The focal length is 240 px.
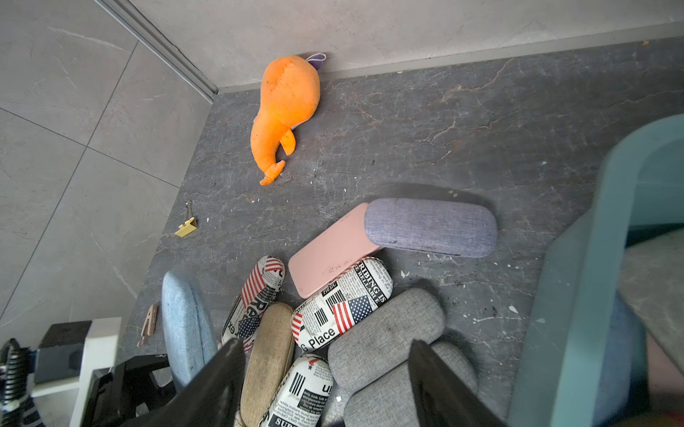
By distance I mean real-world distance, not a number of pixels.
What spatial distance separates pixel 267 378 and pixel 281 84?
17.35 inches

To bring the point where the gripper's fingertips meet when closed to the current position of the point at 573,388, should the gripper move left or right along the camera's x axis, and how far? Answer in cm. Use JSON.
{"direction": "right", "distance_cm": 12.5}

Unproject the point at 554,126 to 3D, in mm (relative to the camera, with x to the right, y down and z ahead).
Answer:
(292, -105, 310)

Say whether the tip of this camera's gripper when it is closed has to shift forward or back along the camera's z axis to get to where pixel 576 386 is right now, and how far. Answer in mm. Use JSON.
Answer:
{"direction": "forward", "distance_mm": 28}

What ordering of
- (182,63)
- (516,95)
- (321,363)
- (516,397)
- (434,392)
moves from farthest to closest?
1. (182,63)
2. (516,95)
3. (321,363)
4. (516,397)
5. (434,392)

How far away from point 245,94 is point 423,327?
24.64 inches

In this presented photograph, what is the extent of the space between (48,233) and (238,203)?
0.37 m

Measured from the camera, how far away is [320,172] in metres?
0.45

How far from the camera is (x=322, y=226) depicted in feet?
1.35

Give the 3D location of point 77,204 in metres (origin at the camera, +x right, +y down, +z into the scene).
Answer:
(-0.538, -0.018, 0.512)

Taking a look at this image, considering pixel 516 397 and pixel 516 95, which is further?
pixel 516 95

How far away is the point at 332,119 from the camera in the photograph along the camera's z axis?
471 mm

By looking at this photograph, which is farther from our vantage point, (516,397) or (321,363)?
(321,363)

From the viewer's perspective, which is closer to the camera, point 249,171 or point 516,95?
point 516,95

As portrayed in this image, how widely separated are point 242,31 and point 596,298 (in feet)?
2.09

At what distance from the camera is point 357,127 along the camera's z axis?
441 mm

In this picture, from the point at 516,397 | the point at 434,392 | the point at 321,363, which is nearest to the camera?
the point at 434,392

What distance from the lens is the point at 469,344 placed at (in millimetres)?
283

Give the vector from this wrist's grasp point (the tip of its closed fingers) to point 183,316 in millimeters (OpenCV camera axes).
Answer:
(-129, 34, 116)

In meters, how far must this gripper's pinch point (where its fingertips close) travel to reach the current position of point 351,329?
0.24

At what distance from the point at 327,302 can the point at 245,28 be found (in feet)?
1.74

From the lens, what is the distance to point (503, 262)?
291 millimetres

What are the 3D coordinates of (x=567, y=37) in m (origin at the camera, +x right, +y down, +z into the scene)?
(0.335, -0.231, 0.336)

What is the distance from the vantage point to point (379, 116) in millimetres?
426

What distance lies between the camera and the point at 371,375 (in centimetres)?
28.7

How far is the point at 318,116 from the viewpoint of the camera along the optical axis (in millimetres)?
488

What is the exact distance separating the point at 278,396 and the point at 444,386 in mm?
310
